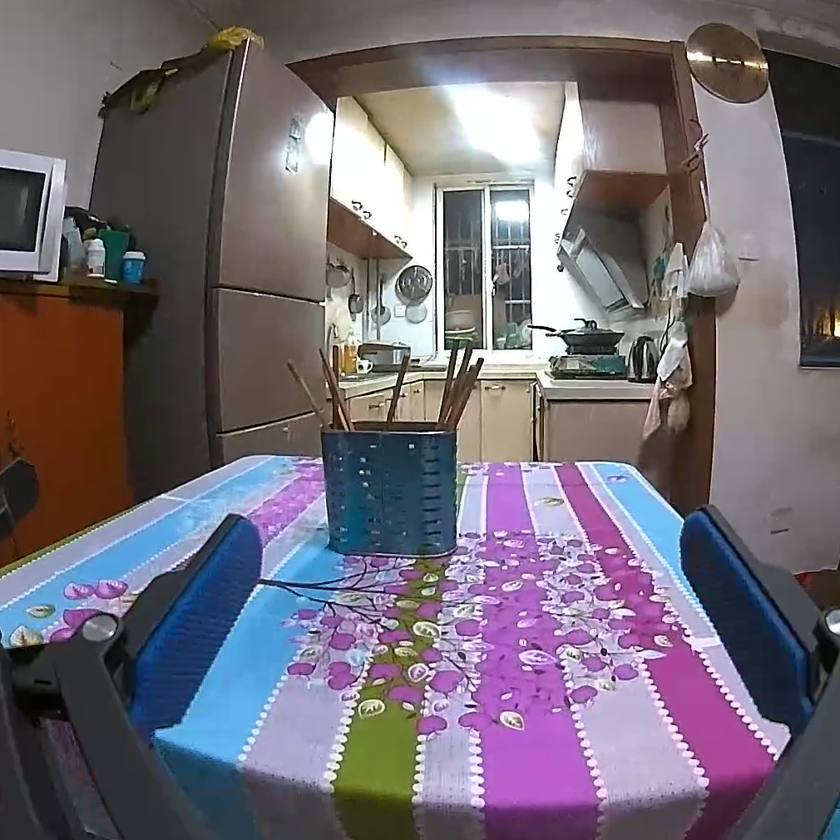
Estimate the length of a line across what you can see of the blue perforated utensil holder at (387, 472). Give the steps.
Physical size ≈ 14.5 cm
Opposite edges: (325, 489), (456, 489)
Apparent size = 456 − 325 = 131 px
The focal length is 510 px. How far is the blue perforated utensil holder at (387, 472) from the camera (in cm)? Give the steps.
Depth = focal length × physical size ÷ apparent size = 510 × 14.5 ÷ 131 = 56.5 cm
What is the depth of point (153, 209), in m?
1.151
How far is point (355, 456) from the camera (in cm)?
53.0
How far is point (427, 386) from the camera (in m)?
3.555
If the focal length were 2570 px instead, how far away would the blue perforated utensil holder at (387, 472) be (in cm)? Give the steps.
Depth = focal length × physical size ÷ apparent size = 2570 × 14.5 ÷ 131 = 284.5 cm
